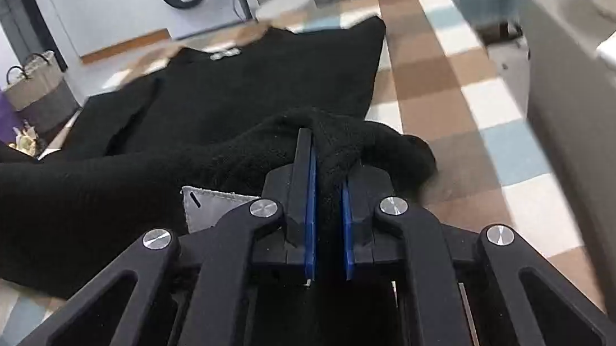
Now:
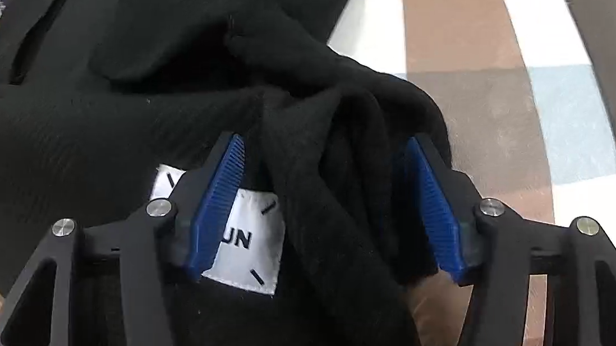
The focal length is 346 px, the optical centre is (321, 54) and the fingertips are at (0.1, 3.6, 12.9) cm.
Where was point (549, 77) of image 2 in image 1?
[495, 131]
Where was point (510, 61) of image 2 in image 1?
[468, 128]
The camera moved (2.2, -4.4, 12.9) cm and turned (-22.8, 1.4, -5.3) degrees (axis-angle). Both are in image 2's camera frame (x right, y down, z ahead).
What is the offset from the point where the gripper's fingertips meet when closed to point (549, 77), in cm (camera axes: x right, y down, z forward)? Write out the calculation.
In image 1: (495, 131)
Lens distortion: too large to triangulate
Depth by eye: about 16.1 cm
Right of the camera: about 12.6 cm
Down from the camera: about 1.2 cm
From the fingertips = (right, down, depth) - fingertips = (12.6, 1.2, 16.1) - (0.1, 3.6, 12.9) = (12.5, -2.4, 3.2) cm
Is that point where the fingertips would close? no
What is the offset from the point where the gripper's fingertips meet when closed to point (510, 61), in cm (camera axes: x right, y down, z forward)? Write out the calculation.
In image 1: (468, 128)
Lens distortion: too large to triangulate
Depth by eye: about 17.4 cm
Right of the camera: about 10.6 cm
Down from the camera: about 0.4 cm
From the fingertips = (right, down, depth) - fingertips = (10.6, 0.4, 17.4) - (0.1, 3.6, 12.9) = (10.5, -3.2, 4.5) cm
Is that point where the fingertips would close? no
